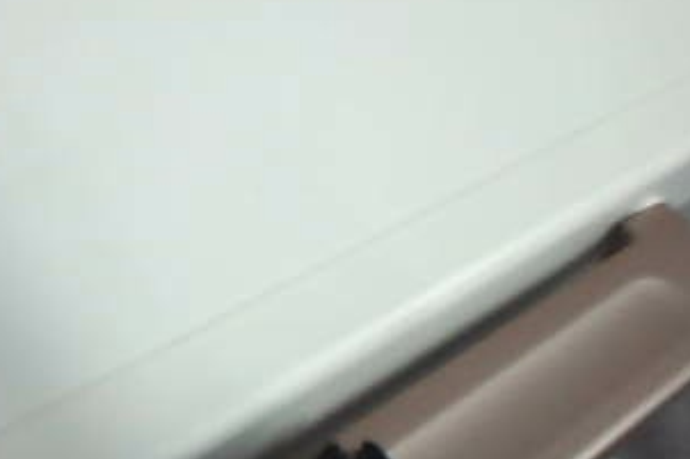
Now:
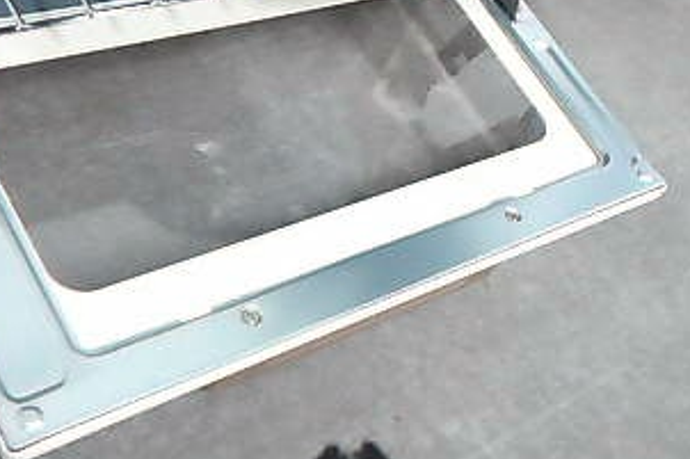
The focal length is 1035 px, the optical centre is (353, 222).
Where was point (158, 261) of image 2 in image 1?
out of view
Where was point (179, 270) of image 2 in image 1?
out of view
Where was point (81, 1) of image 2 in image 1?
out of view
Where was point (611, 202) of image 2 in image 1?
out of view
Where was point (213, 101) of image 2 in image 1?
out of view
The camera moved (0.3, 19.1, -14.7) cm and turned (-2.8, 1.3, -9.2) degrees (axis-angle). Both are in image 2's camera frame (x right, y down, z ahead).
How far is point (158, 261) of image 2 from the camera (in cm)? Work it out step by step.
In image 1: out of view, so can't triangulate
Depth by eye ≈ 37.8 cm
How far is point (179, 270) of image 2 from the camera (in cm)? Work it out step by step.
In image 1: out of view, so can't triangulate
Depth by eye ≈ 33.3 cm
